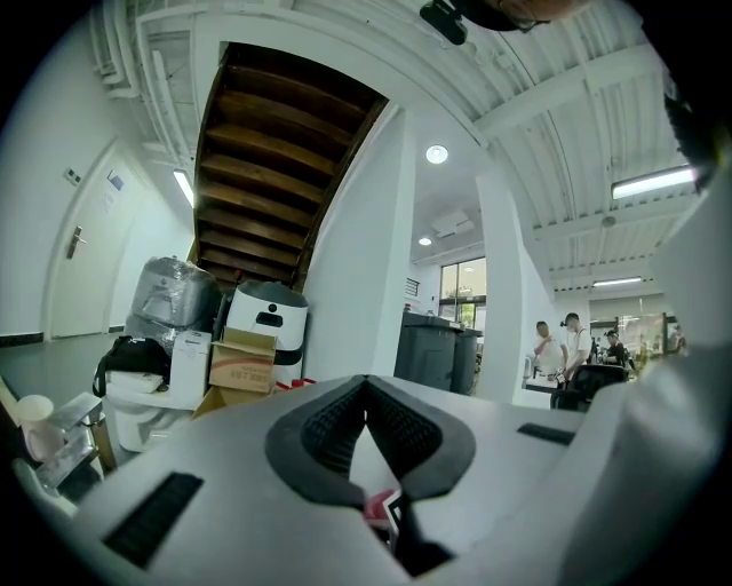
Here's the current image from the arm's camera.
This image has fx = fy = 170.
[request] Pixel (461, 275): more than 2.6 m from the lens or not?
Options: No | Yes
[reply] Yes
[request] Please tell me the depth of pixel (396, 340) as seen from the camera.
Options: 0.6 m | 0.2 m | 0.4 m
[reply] 0.6 m
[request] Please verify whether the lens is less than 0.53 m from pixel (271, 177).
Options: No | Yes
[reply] No
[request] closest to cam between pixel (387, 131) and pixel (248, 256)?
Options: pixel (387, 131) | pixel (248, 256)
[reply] pixel (387, 131)
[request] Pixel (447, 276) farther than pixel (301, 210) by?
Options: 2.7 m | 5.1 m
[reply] 5.1 m
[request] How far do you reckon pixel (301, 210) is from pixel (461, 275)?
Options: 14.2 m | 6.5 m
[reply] 6.5 m
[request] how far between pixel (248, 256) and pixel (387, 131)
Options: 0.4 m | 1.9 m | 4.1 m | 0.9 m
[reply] 1.9 m
